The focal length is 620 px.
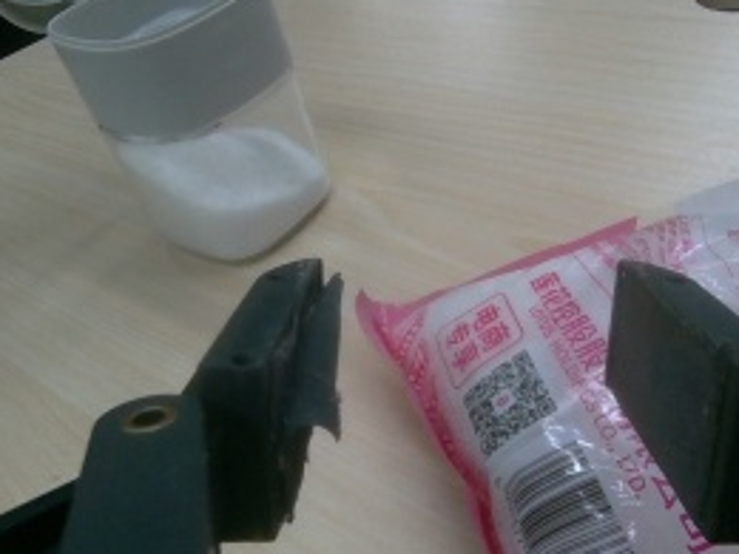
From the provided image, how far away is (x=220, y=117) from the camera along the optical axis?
0.236 metres

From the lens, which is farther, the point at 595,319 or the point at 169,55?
the point at 169,55

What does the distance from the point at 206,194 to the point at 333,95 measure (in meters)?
0.151

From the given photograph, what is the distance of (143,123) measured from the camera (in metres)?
0.230

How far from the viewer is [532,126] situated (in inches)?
12.15

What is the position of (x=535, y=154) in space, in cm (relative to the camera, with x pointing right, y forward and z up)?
(8.0, 29.1, 5.9)

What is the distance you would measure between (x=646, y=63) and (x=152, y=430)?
344mm

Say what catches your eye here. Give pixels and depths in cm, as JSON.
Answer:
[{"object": "container", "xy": [191, 103], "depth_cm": 22.6}]

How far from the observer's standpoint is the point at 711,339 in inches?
2.77

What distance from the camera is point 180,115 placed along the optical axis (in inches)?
8.93

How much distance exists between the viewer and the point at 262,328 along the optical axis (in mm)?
79

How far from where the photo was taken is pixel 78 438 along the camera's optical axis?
0.228 meters

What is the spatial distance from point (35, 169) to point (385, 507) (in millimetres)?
326

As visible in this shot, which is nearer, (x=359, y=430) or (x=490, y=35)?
(x=359, y=430)

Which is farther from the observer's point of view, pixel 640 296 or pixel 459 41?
pixel 459 41

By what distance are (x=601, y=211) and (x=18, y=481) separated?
0.785 feet

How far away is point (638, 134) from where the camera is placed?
28.4cm

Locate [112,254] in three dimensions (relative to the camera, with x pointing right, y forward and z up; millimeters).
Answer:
(-123, 307, 11)
